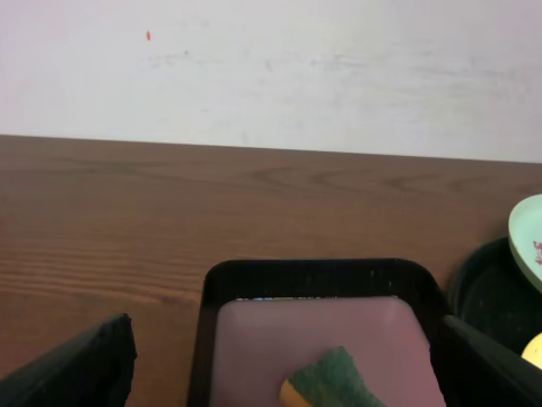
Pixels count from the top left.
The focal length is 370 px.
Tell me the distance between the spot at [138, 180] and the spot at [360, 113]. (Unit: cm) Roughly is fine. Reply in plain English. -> My estimate is 35 centimeters.
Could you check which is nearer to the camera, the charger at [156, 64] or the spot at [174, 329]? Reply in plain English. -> This image doesn't seem to have a charger in it.
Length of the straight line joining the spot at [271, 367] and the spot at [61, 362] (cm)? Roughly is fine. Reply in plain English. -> Close to 22 centimeters.
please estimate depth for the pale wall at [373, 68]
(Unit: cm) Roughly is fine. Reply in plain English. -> The camera is 54 centimeters from the pale wall at [373, 68].
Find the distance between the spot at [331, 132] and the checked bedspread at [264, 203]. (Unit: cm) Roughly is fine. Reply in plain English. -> I can't find the checked bedspread in this picture.
